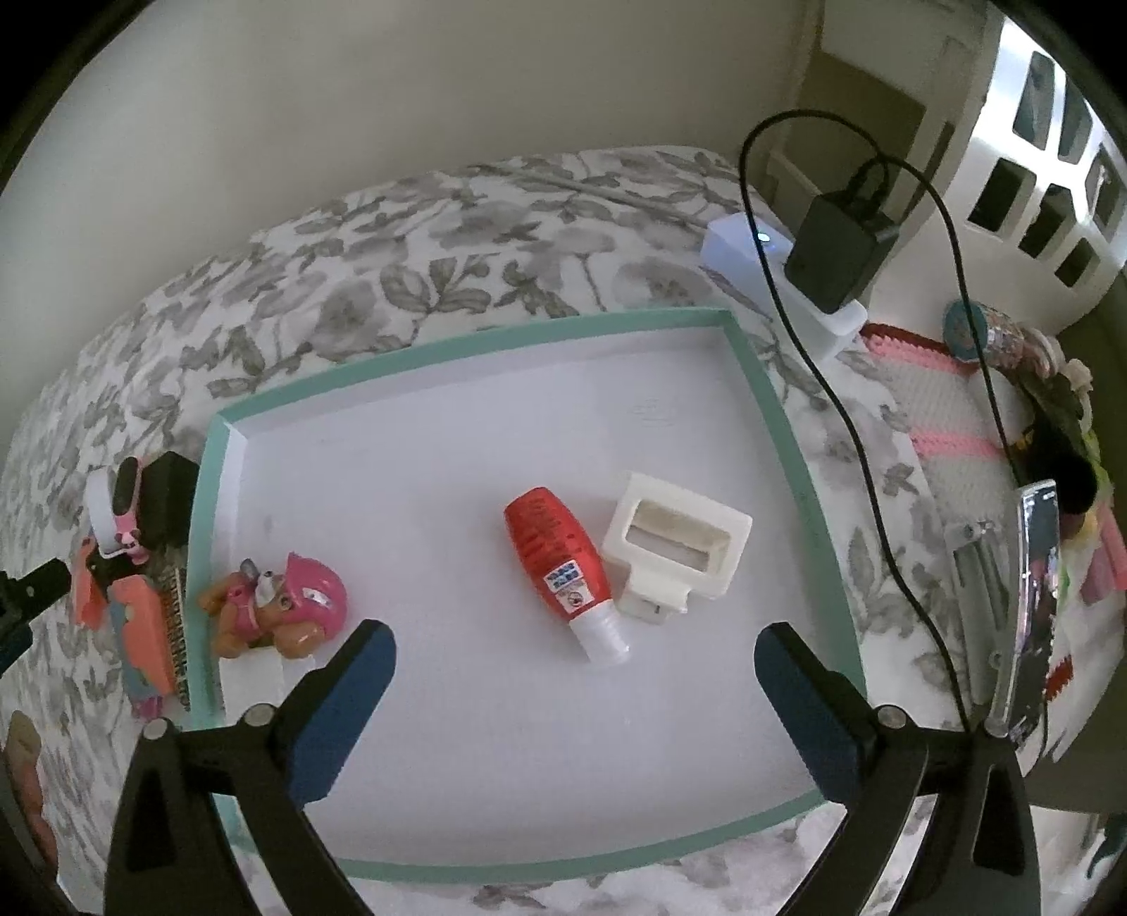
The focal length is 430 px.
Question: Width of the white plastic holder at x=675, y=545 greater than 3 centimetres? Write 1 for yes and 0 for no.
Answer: 1

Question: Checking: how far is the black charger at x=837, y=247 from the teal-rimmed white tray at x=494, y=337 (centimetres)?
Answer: about 18.5 centimetres

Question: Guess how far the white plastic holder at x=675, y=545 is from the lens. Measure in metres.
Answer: about 0.160 metres

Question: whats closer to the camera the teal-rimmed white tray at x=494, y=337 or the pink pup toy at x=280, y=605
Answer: the pink pup toy

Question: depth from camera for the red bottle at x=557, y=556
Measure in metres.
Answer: about 0.161 metres

